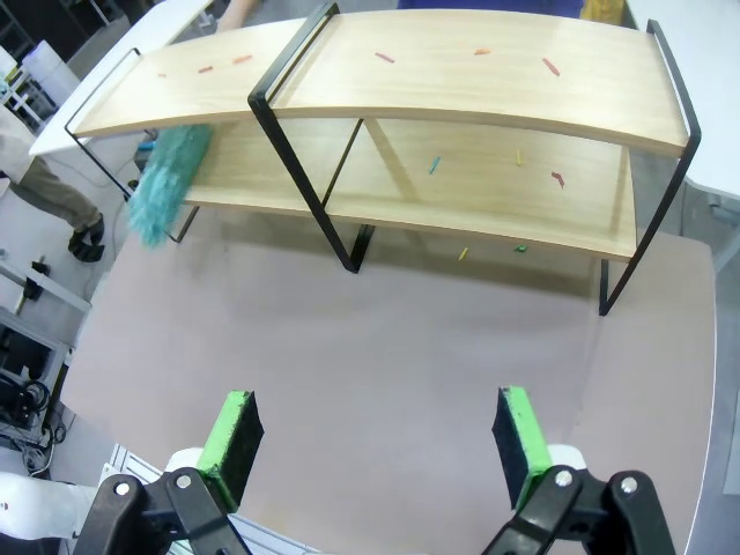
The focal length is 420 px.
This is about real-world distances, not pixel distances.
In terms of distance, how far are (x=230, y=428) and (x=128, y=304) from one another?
81.6 cm

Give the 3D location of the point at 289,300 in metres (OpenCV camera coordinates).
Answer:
(-0.135, 0.024, 0.687)

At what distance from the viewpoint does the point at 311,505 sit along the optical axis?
1.738 feet

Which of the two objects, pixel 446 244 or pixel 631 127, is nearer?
pixel 631 127

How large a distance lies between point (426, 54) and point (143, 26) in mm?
2095

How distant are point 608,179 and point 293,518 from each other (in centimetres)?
62.8

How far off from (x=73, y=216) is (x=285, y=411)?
2.07 metres

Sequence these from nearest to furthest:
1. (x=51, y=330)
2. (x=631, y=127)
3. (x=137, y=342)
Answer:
1. (x=631, y=127)
2. (x=137, y=342)
3. (x=51, y=330)

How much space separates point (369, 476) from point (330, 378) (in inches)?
6.19

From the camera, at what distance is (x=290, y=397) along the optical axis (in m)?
0.61

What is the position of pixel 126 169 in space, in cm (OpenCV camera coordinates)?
(-154.7, -73.6, 227.0)

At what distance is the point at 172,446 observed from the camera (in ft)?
2.02

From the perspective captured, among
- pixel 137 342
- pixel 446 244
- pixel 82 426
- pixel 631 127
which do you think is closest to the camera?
pixel 631 127

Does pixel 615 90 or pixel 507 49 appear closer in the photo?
pixel 615 90

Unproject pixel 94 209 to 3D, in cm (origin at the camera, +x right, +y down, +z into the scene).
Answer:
(-162.0, -44.3, 205.2)

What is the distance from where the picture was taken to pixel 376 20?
1.384 ft

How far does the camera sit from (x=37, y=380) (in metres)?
1.67

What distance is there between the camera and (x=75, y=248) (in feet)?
7.07

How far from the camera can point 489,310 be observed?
1.958ft

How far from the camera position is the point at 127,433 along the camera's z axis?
2.127 feet

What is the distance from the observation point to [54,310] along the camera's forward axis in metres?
2.10

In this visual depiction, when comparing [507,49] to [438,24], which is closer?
[507,49]

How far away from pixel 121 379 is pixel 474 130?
2.509 ft
